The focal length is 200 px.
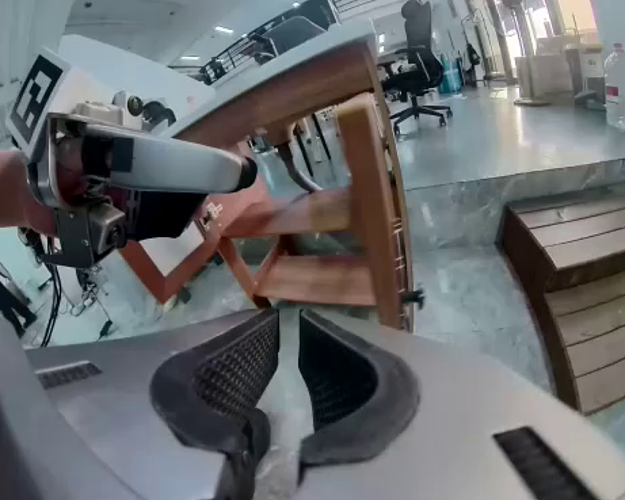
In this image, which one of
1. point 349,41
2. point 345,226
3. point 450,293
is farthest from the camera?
point 450,293

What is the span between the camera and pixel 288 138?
497mm

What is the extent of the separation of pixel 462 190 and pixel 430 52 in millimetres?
1341

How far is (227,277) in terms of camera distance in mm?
1171

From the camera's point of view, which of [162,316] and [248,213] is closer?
[248,213]

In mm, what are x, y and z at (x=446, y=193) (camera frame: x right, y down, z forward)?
(520, -198, 705)

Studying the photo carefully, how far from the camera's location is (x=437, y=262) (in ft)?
2.712

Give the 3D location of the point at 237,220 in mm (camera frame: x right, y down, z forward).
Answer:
(-270, -103, 705)

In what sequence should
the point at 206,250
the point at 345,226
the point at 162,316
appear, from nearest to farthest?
the point at 345,226, the point at 206,250, the point at 162,316

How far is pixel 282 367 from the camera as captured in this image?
0.719 meters

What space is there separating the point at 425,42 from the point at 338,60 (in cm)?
175.0

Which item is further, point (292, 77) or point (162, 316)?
point (162, 316)

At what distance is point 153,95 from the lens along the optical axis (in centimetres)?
268.3

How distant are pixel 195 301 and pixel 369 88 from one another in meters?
1.262

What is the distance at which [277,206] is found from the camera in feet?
2.225

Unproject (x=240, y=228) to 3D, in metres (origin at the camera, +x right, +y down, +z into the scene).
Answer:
(-0.234, -0.067, 0.641)

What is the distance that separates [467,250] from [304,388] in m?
0.836

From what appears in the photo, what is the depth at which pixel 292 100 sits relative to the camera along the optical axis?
296 mm

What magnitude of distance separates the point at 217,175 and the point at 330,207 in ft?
1.561

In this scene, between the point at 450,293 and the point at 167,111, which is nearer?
the point at 450,293

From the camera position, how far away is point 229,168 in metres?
0.098

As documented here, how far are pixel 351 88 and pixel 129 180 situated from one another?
33.0 cm

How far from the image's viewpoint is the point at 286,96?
0.294 m
